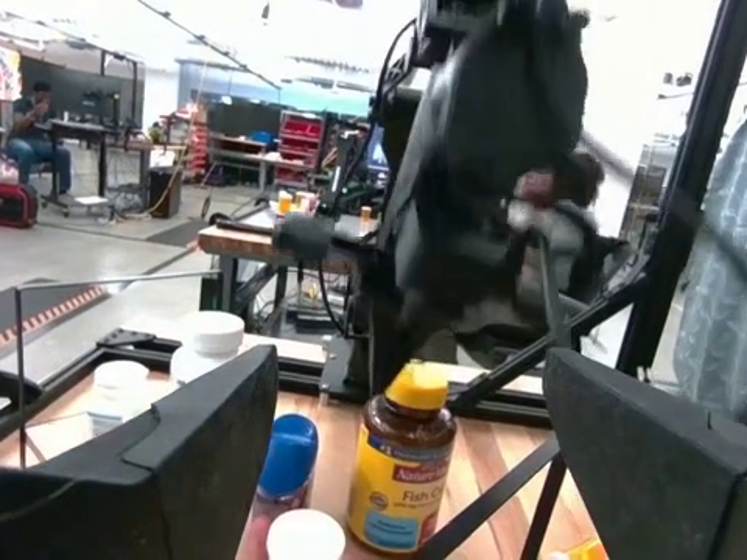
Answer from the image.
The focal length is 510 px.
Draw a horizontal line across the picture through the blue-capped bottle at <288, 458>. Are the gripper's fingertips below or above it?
Above.
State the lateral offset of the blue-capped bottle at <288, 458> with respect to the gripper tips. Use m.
Left 0.07 m.
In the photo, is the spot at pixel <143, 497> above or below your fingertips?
Below.
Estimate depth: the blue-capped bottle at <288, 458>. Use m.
About 0.36 m.
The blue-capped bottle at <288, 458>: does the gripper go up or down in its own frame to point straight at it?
Down.
